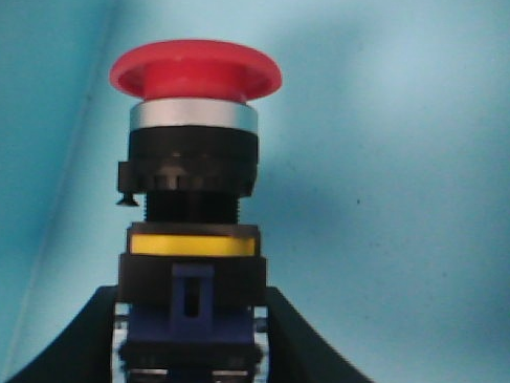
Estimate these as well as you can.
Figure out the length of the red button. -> 37 millimetres
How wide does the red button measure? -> 12 millimetres
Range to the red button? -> 110 millimetres
